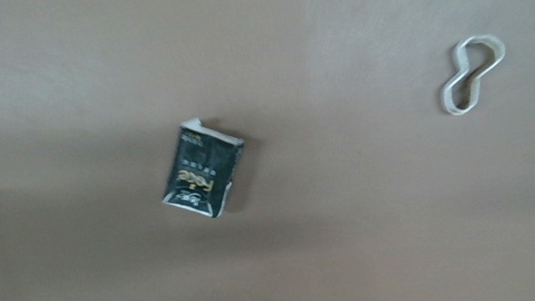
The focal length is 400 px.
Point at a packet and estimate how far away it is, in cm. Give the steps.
Pixel: (203, 170)
Opposite edges: (189, 210), (214, 129)
Apparent span = sqrt((214 - 189)^2 + (210 - 129)^2) = 85 px
Real span ≈ 7.7 cm
Distance = focal length * real span / apparent span = 400 * 7.7 / 85 = 36.2 cm
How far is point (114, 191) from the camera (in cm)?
38.3
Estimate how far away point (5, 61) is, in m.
0.349
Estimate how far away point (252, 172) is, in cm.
37.3
